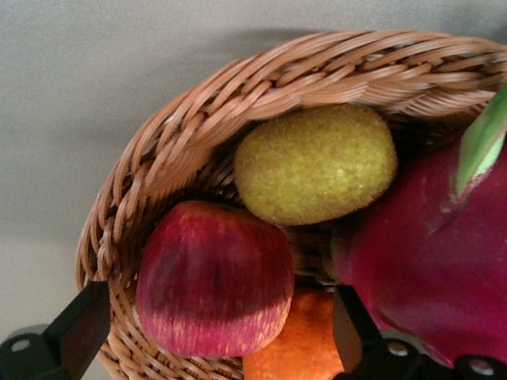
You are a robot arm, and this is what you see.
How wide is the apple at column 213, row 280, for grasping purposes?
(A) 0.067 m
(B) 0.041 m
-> A
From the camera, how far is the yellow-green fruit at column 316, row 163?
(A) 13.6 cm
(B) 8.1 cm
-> A
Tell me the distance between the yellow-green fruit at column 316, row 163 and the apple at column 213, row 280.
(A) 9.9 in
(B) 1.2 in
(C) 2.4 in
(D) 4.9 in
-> C
